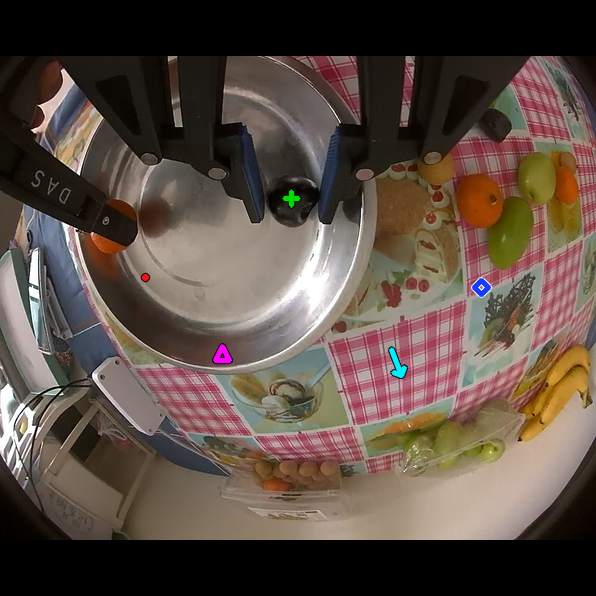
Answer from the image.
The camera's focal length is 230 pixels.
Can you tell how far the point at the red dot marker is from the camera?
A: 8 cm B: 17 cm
B
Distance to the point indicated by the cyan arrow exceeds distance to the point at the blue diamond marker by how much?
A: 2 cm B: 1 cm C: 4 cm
C
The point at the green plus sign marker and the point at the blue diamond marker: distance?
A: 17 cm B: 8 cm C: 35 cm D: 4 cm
A
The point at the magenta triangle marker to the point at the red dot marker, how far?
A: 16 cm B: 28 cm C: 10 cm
C
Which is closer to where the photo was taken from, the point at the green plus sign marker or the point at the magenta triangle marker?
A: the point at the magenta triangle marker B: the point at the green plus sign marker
B
